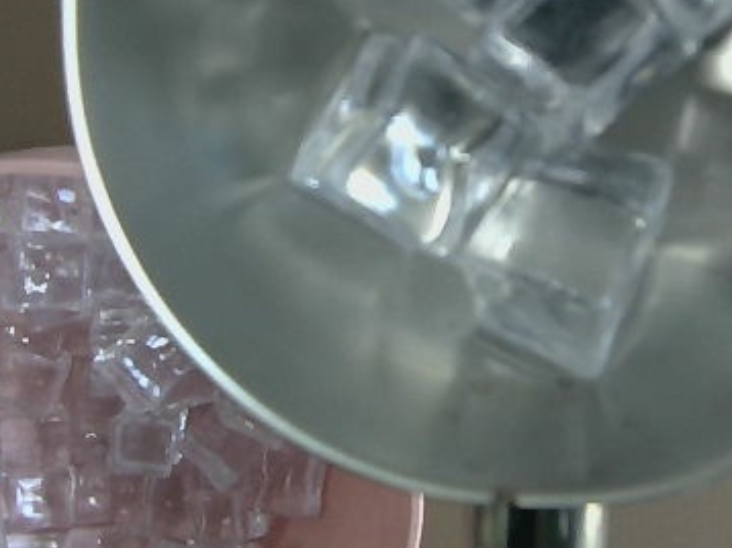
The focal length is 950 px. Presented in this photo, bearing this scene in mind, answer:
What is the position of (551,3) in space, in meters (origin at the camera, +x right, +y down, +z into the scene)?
(0.022, -0.032, 0.107)

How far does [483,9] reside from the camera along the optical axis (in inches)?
4.29

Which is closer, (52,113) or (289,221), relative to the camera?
(289,221)

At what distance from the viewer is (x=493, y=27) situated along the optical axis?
0.357 feet

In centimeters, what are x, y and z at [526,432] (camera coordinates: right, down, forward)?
(1.8, 1.8, 10.6)

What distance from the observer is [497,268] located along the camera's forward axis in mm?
114

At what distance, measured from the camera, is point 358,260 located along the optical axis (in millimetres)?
117

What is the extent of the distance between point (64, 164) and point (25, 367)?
0.384ft

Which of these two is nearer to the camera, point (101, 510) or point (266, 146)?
point (266, 146)

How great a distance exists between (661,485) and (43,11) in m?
0.29

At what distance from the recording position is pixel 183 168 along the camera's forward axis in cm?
11.7

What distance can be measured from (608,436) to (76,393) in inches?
10.72

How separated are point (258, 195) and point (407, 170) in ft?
0.06

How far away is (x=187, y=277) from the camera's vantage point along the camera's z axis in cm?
11.1

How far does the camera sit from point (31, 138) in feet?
1.13

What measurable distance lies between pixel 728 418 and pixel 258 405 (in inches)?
2.04

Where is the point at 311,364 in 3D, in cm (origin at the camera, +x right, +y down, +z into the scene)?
(-0.6, 1.0, 11.0)

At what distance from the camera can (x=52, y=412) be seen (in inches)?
13.67

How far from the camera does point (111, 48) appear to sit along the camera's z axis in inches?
4.57

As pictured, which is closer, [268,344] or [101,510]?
[268,344]
